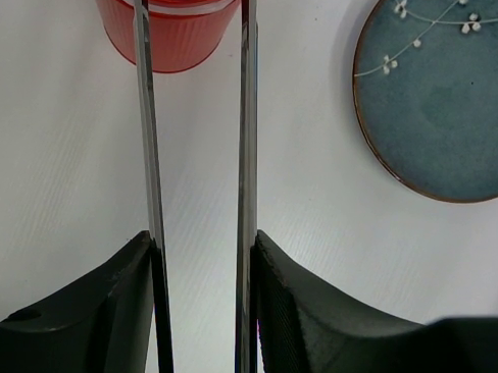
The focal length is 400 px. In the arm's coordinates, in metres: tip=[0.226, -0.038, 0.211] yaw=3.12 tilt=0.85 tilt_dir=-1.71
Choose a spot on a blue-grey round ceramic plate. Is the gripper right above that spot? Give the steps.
Blue-grey round ceramic plate: at (437, 70)
Spot straight below the gripper: (172, 205)
Offset right in the image ≈ 0.237 m
Offset up in the image ≈ 0.121 m
Image right, in the arm's axes = (cos(yaw), sin(yaw)) = (cos(3.12), sin(3.12)) = (-1.000, 0.022)
Image up, in the arm's axes = (-sin(yaw), cos(yaw)) = (-0.022, -1.000)
Move = offset right × image right + offset up × image up = 0.237 × (-1.000, 0.022) + 0.121 × (-0.022, -1.000) = (-0.240, -0.116) m
Target = tip + move = (0.226, -0.038) + (-0.240, -0.116) = (-0.014, -0.154) m
Distance to move = √((-0.240)² + (-0.116)²) = 0.267 m
Lined up (within 0.02 m)? 0.267 ≥ 0.02, so no
